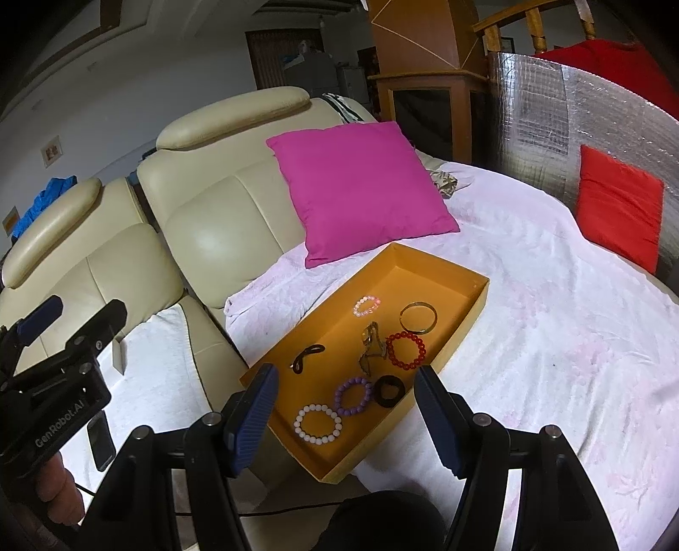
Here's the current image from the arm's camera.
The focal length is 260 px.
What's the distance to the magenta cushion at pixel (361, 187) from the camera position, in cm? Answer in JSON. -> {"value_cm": 54.8}
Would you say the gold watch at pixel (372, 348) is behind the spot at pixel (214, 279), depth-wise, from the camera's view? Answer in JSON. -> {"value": false}
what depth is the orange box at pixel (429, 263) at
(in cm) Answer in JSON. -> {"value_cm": 43.9}
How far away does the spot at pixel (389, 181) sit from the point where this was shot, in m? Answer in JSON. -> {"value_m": 0.561}
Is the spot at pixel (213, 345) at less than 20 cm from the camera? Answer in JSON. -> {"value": false}
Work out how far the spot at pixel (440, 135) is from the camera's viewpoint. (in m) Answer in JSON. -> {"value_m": 0.857}
